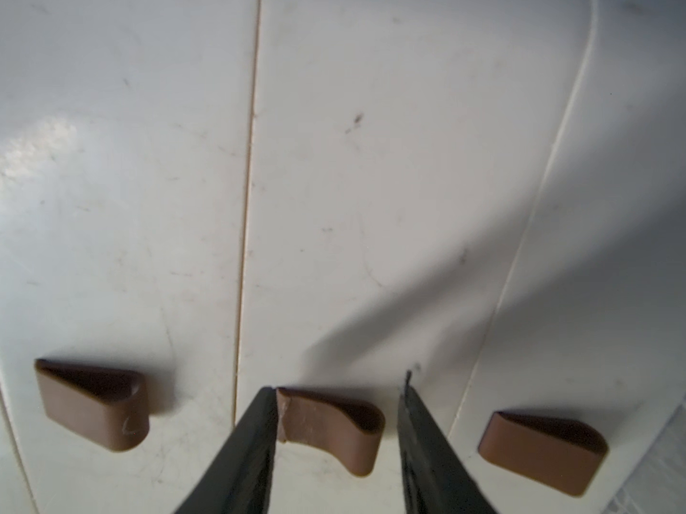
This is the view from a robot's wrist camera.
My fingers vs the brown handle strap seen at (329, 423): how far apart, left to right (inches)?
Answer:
0.1 inches to the left
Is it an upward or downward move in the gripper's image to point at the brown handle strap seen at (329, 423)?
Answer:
down
